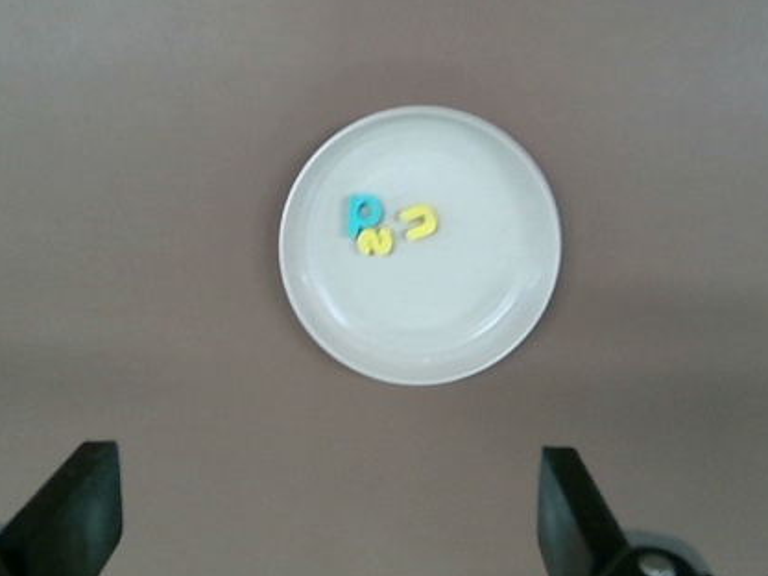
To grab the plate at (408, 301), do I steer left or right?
right
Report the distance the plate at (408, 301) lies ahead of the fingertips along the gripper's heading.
approximately 360 mm
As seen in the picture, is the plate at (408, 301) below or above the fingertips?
above
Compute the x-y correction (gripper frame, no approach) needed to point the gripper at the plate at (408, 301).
right 33 mm, down 56 mm
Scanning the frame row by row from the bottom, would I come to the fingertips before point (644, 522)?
no
